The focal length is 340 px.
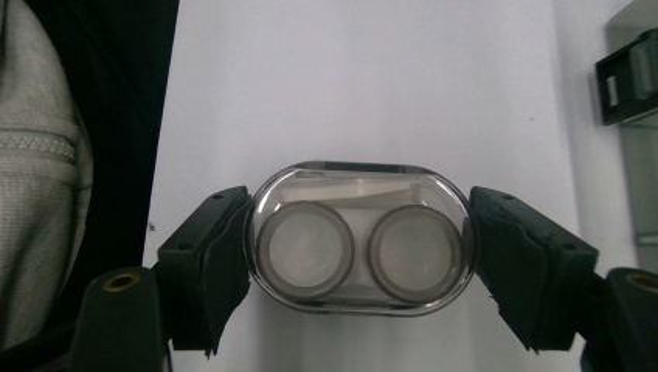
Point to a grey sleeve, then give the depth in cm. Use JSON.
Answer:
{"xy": [39, 179], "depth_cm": 14.4}

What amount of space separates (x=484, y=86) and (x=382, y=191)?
92mm

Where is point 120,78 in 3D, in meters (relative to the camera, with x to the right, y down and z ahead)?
(-0.133, -0.069, 0.215)

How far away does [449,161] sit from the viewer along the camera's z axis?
5.25 inches

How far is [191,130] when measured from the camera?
12.9 centimetres

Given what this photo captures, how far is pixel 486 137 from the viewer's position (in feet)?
0.45

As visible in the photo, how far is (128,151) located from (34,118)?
0.190ft

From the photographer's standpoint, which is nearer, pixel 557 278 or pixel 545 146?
pixel 557 278

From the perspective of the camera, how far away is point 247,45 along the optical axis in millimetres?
137

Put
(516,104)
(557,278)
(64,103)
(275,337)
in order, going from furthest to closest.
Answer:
1. (64,103)
2. (516,104)
3. (275,337)
4. (557,278)

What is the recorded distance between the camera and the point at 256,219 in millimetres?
79

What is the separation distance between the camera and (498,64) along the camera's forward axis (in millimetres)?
143

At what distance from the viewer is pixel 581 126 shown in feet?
0.46

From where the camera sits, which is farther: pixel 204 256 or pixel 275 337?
pixel 275 337

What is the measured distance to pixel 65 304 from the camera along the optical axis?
167 millimetres

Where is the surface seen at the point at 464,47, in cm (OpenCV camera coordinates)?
(5.8, -5.9, 14.3)

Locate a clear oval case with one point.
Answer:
[360, 194]

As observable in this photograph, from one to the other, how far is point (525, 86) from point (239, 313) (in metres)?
0.15

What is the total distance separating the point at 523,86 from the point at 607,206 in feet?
0.19
